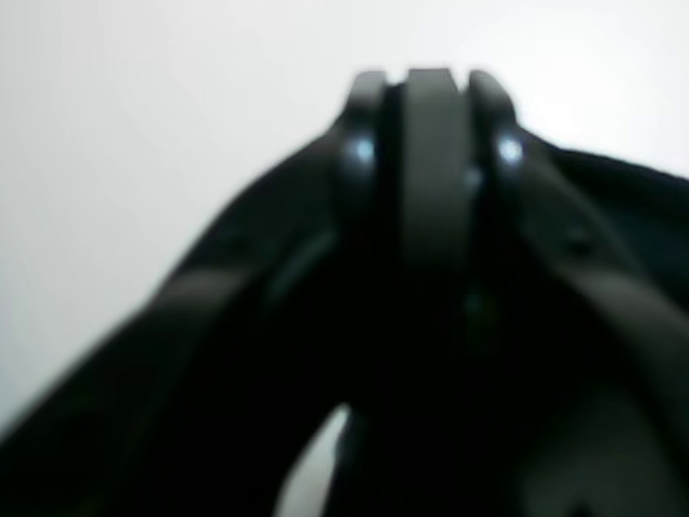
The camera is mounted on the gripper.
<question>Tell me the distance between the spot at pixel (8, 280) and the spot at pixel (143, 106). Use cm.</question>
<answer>6.3</answer>
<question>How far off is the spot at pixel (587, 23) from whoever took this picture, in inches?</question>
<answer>9.5</answer>
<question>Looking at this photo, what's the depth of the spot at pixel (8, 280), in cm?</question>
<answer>23.9</answer>
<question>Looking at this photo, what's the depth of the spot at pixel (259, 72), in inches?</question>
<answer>9.8</answer>
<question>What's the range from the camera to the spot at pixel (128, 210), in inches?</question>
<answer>9.5</answer>
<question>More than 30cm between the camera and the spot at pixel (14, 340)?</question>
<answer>No</answer>
